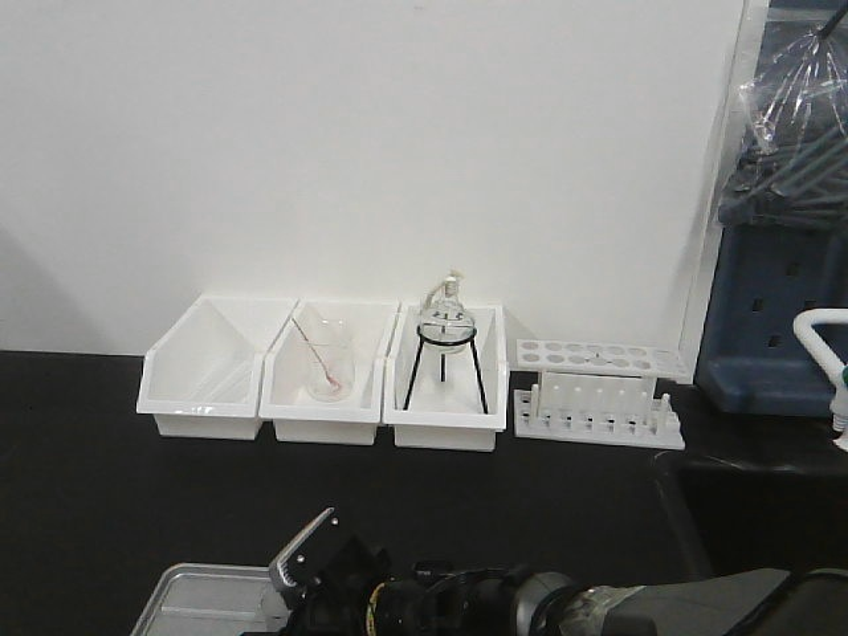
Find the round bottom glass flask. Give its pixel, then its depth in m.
(447, 326), 0.904 m
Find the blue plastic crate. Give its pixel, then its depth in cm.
(781, 255), 89.3 cm
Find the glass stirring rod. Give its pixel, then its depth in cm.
(331, 379), 96.6 cm
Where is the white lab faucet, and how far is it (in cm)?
(806, 321), 77.2 cm
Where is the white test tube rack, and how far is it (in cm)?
(584, 391), 90.0 cm
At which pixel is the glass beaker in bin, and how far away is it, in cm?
(330, 343), 101.5 cm
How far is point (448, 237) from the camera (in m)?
0.955
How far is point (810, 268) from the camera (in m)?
0.894
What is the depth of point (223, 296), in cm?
101.6
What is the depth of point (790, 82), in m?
0.789
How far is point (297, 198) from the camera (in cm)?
94.5
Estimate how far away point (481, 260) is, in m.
0.962
